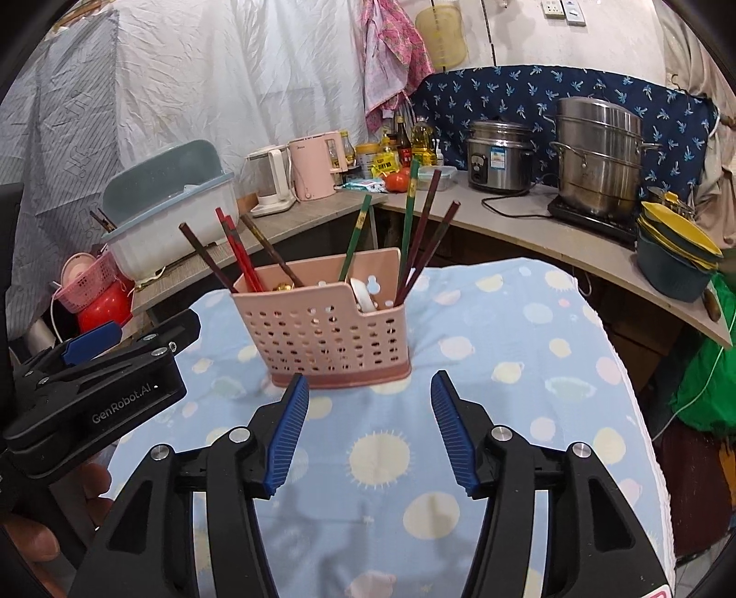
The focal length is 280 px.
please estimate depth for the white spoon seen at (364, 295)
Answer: approximately 12.1 inches
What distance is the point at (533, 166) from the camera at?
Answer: approximately 38.0 inches
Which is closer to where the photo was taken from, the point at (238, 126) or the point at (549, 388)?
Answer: the point at (549, 388)
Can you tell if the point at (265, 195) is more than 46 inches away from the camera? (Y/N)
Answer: N
